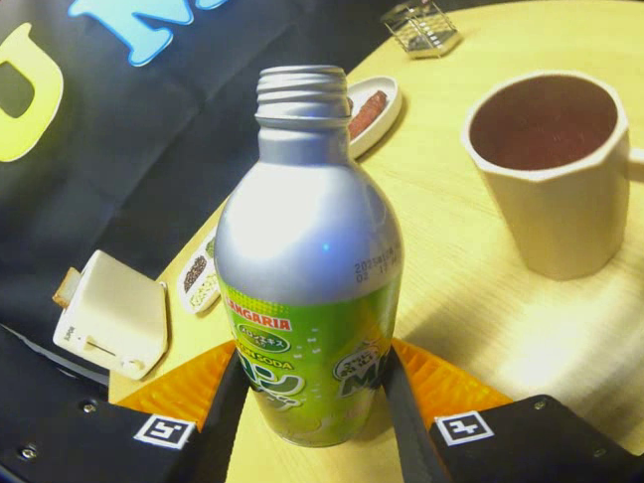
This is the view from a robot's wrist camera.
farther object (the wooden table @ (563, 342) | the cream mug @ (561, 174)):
The wooden table.
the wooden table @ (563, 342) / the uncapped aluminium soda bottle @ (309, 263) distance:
17.7 cm.
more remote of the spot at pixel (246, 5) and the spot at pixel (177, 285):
The spot at pixel (246, 5).
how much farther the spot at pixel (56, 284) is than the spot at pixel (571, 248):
44.9 cm.
